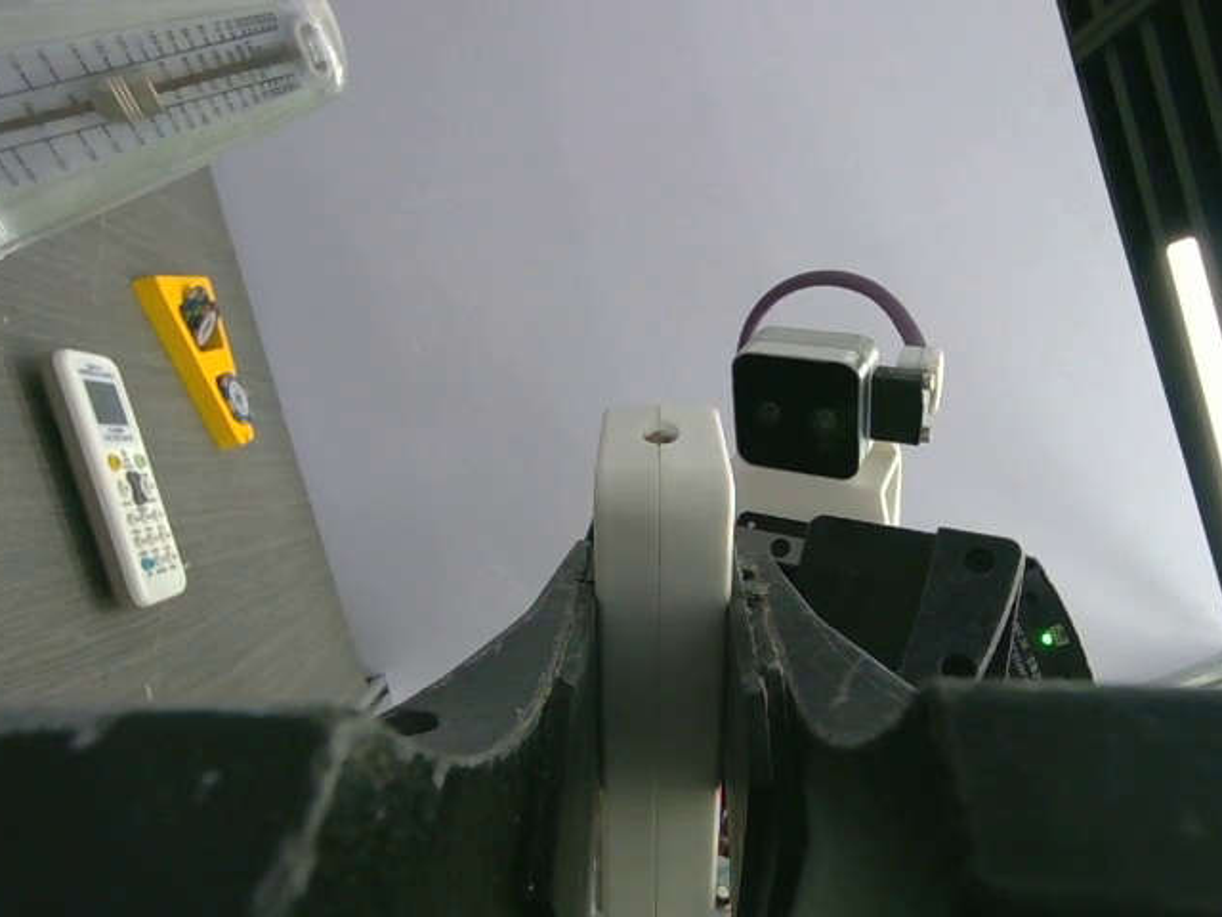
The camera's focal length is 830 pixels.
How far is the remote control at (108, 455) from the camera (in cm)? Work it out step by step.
True size: about 12.9 cm
Opposite edges: (75, 351), (155, 602)
Size in the image = sqrt((155 - 75)^2 + (602 - 351)^2) = 263 px
Distance = focal length * true size / size in the image = 830 * 12.9 / 263 = 40.7 cm
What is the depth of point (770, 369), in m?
0.255
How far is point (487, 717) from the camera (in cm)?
7.7
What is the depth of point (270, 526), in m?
0.652
